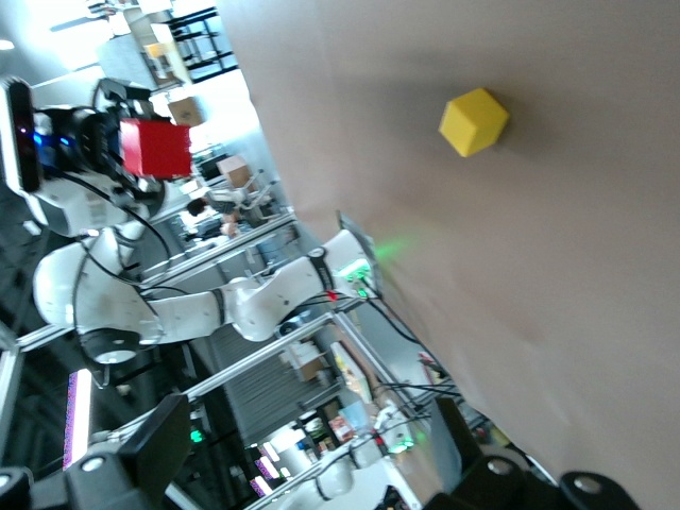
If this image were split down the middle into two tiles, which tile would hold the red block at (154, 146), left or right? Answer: Left
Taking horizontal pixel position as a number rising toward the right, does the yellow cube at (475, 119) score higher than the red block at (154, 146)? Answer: Yes
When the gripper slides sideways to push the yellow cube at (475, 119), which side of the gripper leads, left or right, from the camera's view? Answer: Right
